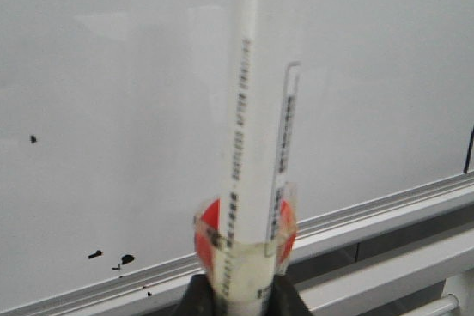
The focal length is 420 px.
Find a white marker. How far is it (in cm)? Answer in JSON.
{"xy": [264, 75], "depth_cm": 8.4}
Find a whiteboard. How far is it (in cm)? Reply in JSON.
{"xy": [97, 94], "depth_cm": 12.7}
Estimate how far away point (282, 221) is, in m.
0.12
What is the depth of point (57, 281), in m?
0.15
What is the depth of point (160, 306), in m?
0.17
